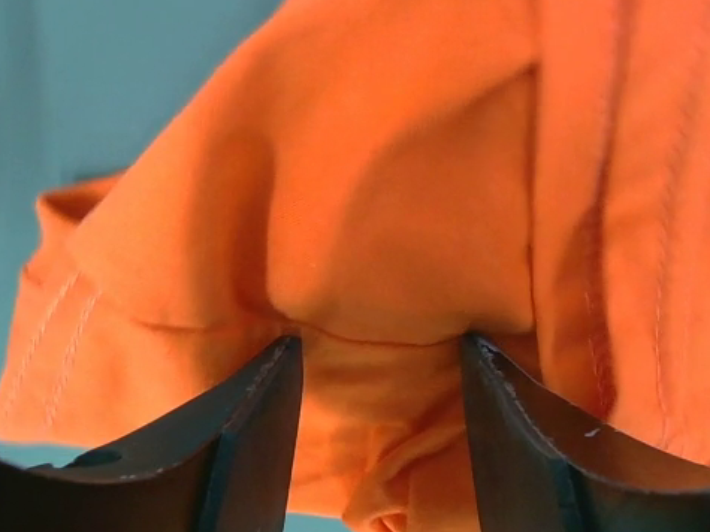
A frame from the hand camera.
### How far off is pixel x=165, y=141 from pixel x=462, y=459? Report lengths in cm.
~10.4 cm

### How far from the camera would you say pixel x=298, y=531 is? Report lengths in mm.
~176 mm

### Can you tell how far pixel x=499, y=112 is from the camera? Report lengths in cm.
~12.7 cm

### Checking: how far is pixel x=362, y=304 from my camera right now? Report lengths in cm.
~13.4 cm

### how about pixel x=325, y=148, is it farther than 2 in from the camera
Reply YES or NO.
YES

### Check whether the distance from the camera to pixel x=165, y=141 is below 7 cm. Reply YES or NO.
NO

